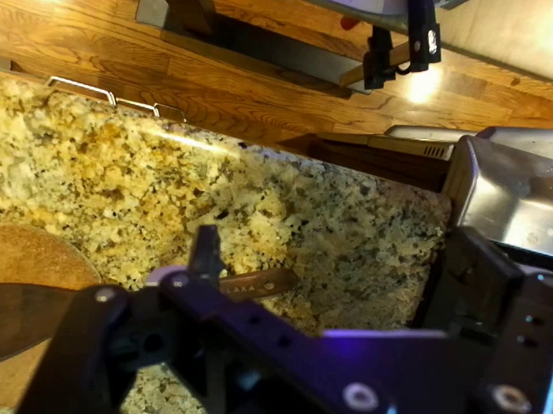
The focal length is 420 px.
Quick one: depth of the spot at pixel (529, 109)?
140.0 cm
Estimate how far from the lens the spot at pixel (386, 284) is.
40.9 cm
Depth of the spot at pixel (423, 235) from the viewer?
40.3 cm
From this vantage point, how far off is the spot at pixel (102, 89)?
125.1 cm
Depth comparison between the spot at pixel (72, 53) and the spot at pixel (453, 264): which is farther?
the spot at pixel (72, 53)
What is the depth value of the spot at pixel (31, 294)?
36.2 cm
